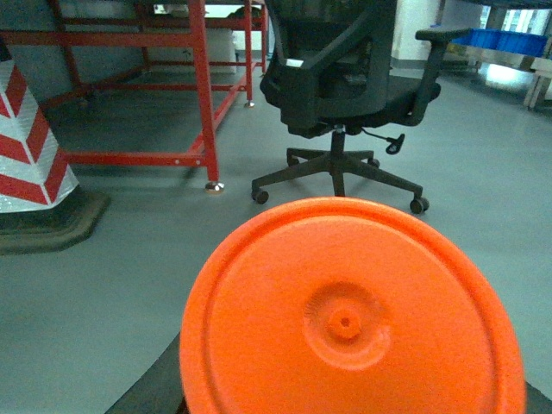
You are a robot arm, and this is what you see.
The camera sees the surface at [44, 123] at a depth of 108.9 centimetres.
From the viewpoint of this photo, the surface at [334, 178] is 122.6 centimetres away.
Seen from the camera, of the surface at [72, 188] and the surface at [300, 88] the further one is the surface at [72, 188].
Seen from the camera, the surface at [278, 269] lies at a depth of 6.8 centimetres.
